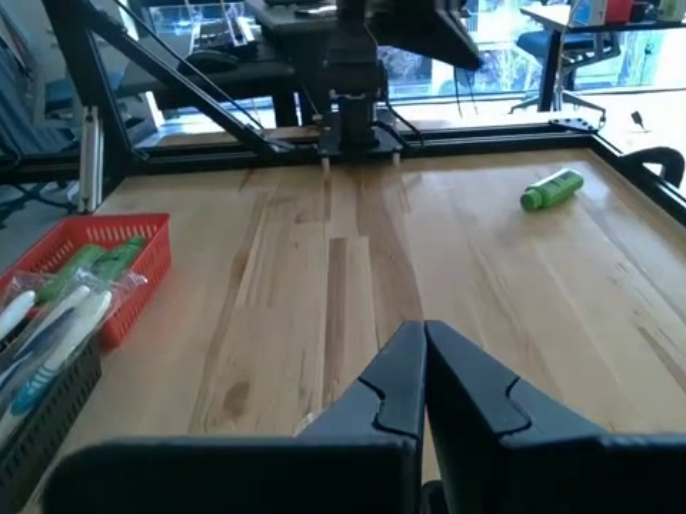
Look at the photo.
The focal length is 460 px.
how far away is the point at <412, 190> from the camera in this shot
62.2 centimeters
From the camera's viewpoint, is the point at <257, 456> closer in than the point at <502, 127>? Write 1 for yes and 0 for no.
1
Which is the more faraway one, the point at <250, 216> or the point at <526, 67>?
The point at <526, 67>
